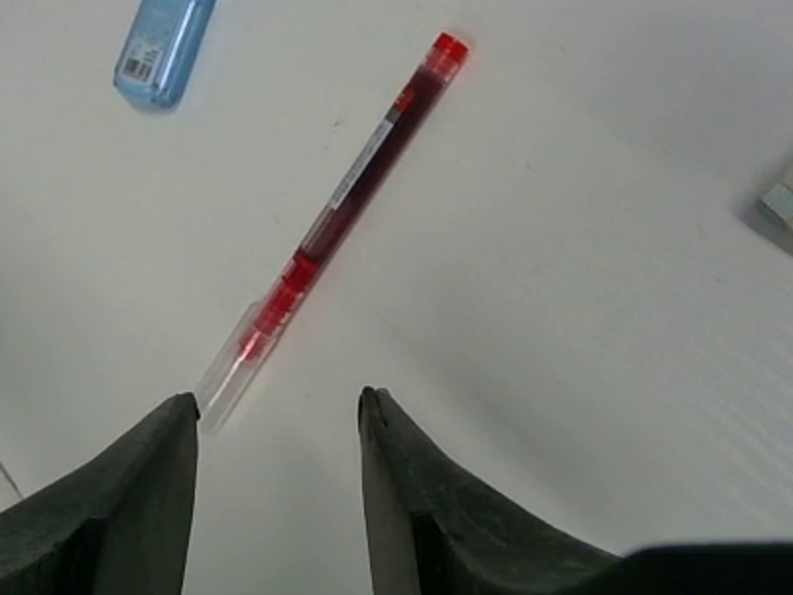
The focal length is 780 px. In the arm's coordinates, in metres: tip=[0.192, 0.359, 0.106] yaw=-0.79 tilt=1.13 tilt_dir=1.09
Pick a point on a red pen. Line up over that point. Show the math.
Red pen: at (258, 331)
Going straight down, the gripper lands at: (440, 415)
Error right in the picture ≈ -0.056 m
Error up in the picture ≈ 0.027 m
Picture right, in the arm's axes = (cos(yaw), sin(yaw)) = (cos(-0.79), sin(-0.79)) = (0.704, -0.710)
Picture up, in the arm's axes = (-sin(yaw), cos(yaw)) = (0.710, 0.704)
Move = error right · picture right + error up · picture up = -0.056 · (0.704, -0.710) + 0.027 · (0.710, 0.704) = (-0.020, 0.059) m
New position = tip + move = (0.192, 0.359) + (-0.020, 0.059) = (0.172, 0.418) m
Distance to move = √((-0.020)² + 0.059²) = 0.062 m
Lined up already (within 0.02 m)? 0.062 ≥ 0.02, so no
